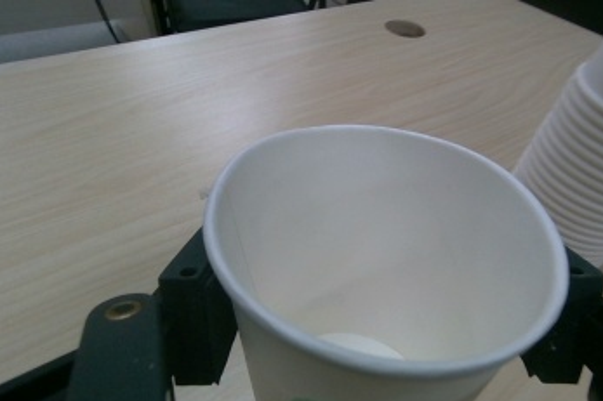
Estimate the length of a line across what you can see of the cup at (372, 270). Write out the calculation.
Physical span ≈ 5.8 cm
Edges: (214, 270), (565, 270)
Apparent span = 565 − 214 = 351 px
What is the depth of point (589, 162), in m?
0.17
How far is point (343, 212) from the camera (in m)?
0.10
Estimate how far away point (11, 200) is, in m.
0.22
